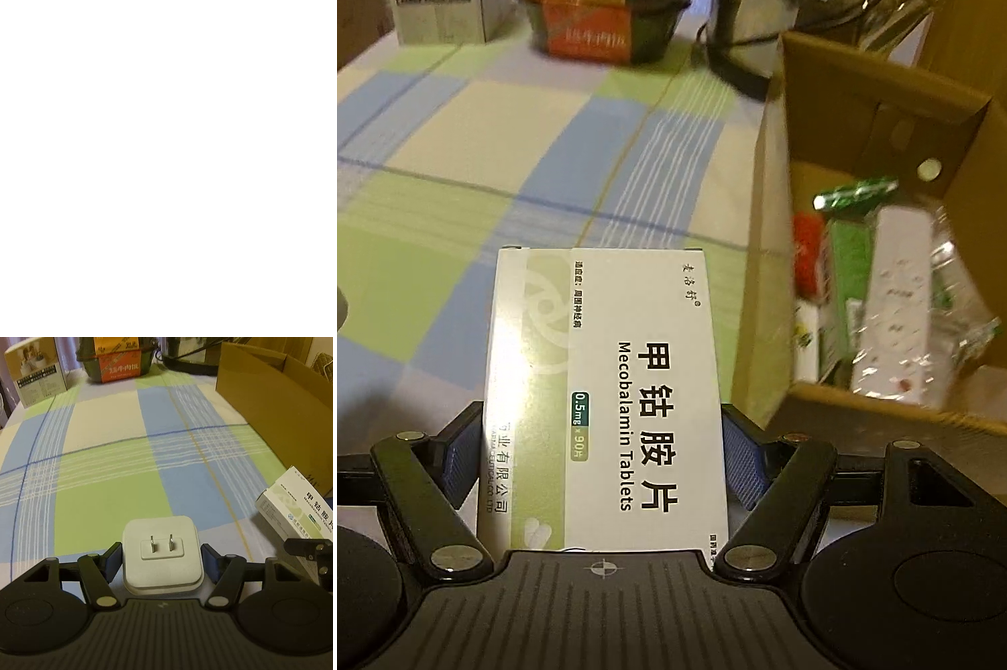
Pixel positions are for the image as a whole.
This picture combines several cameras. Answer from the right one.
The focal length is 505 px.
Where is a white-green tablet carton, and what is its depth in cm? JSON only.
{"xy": [605, 399], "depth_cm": 13.0}
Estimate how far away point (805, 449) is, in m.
0.089
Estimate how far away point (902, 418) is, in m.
0.155
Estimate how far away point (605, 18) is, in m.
0.494
